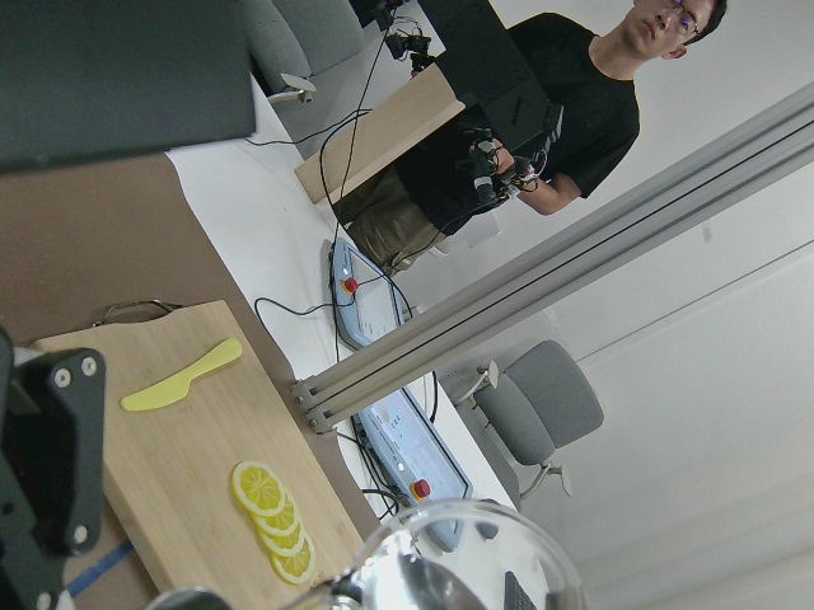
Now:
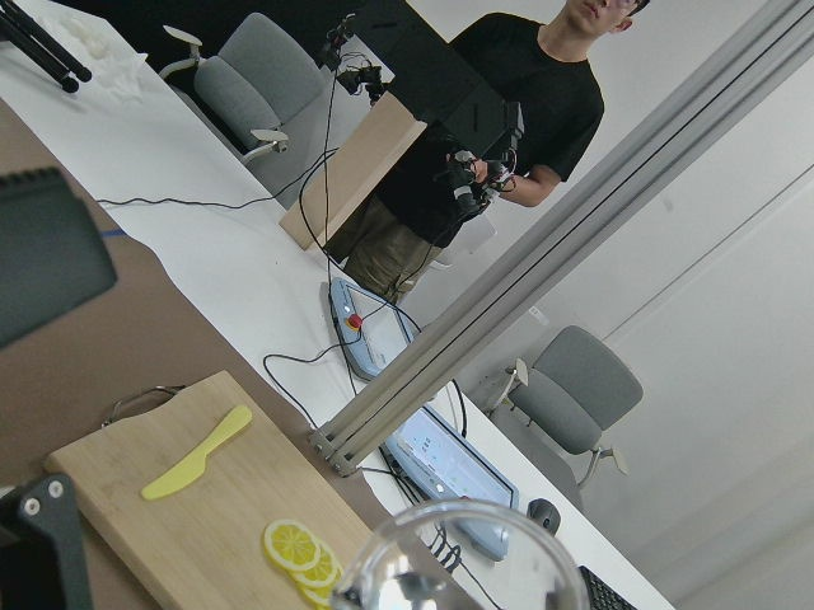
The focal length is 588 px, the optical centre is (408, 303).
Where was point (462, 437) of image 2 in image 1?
[430, 423]
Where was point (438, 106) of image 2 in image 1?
[481, 90]
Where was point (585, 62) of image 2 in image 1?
[630, 83]
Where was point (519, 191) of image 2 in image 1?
[538, 194]
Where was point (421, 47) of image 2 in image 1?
[479, 27]
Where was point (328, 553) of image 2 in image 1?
[292, 505]
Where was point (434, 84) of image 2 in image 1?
[483, 67]
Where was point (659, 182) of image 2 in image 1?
[706, 210]
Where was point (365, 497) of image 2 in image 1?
[336, 459]
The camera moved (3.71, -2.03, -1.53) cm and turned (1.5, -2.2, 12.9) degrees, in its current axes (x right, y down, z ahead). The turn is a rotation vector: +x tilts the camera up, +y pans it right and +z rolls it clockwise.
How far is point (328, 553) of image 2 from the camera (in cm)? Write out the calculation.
Same point in image 1: (292, 505)
Lens distortion: small
With the camera's turn undone = (292, 505) rotated by (-1.5, 2.2, -12.9) degrees = (364, 540)
Disparity in x = 364 - 328 = 36 px
Pixels from centre = 364 - 408 = -44 px
Depth = (focal length * move right - pixels from centre * move ahead) / disparity = (588 * 3.71 - (-44) * (-1.53)) / 36 = (2181.48 - 67.32) / 36 = 2114.16 / 36 = 58.7 cm
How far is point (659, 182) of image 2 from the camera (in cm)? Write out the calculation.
Same point in image 1: (706, 210)
Lens distortion: small
With the camera's turn undone = (706, 210) rotated by (-1.5, 2.2, -12.9) degrees = (706, 156)
Disparity in x = 706 - 659 = 47 px
Pixels from centre = 706 - 408 = 298 px
Depth = (focal length * move right - pixels from centre * move ahead) / disparity = (588 * 3.71 - 298 * (-1.53)) / 47 = (2181.48 - (-455.94)) / 47 = 2637.42 / 47 = 56.1 cm
